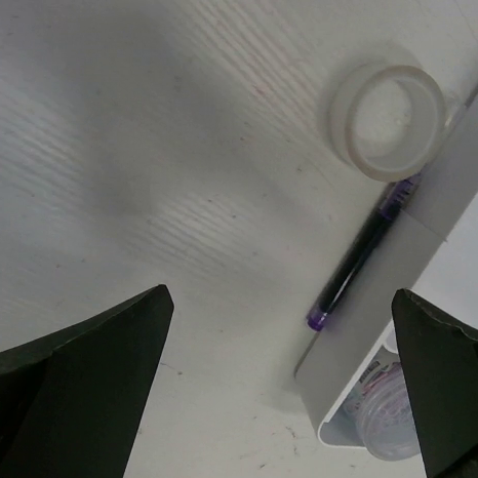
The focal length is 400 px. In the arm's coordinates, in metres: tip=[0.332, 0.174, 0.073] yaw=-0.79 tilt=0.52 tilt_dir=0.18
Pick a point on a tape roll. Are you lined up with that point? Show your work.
Tape roll: at (393, 115)
Where the gripper would land: (249, 236)
Error right in the picture ≈ 0.072 m
Error up in the picture ≈ 0.055 m
Picture right, in the arm's axes = (cos(yaw), sin(yaw)) = (cos(-0.79), sin(-0.79)) = (0.704, -0.710)
Picture up, in the arm's axes = (-sin(yaw), cos(yaw)) = (0.710, 0.704)
Move = error right × picture right + error up × picture up = 0.072 × (0.704, -0.710) + 0.055 × (0.710, 0.704) = (0.090, -0.012) m
Target = tip + move = (0.332, 0.174) + (0.090, -0.012) = (0.422, 0.162) m
Length of the move = √(0.090² + (-0.012)²) = 0.091 m
Lined up (within 0.02 m)? 0.091 ≥ 0.02, so no
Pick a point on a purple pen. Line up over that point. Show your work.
Purple pen: at (363, 255)
Where the gripper would land: (249, 236)
Error right in the picture ≈ 0.063 m
Error up in the picture ≈ -0.019 m
Picture right, in the arm's axes = (cos(yaw), sin(yaw)) = (cos(-0.79), sin(-0.79)) = (0.704, -0.710)
Picture up, in the arm's axes = (-sin(yaw), cos(yaw)) = (0.710, 0.704)
Move = error right × picture right + error up × picture up = 0.063 × (0.704, -0.710) + (-0.019) × (0.710, 0.704) = (0.031, -0.058) m
Target = tip + move = (0.332, 0.174) + (0.031, -0.058) = (0.363, 0.116) m
Length of the move = √(0.031² + (-0.058)²) = 0.066 m
Lined up already (within 0.02 m)? 0.066 ≥ 0.02, so no
